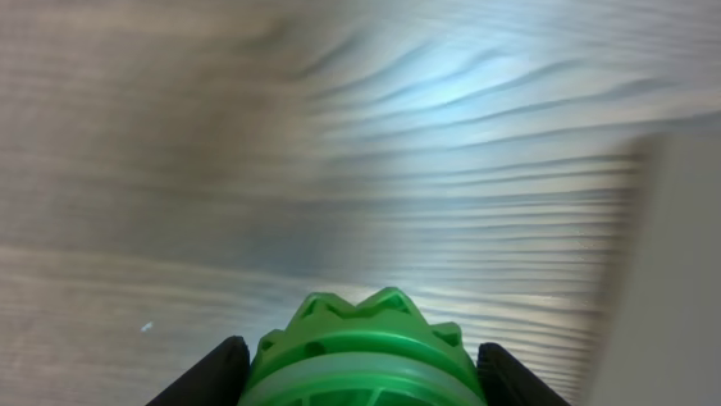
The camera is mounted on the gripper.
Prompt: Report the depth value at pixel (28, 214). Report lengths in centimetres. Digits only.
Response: 20.2

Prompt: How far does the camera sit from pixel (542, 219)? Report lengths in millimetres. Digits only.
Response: 210

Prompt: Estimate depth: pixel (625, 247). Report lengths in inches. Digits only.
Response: 8.3

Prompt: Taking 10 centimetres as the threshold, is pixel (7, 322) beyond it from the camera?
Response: Yep.

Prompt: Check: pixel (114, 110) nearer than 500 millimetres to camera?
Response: Yep.

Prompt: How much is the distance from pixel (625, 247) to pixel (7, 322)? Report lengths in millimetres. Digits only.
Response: 324

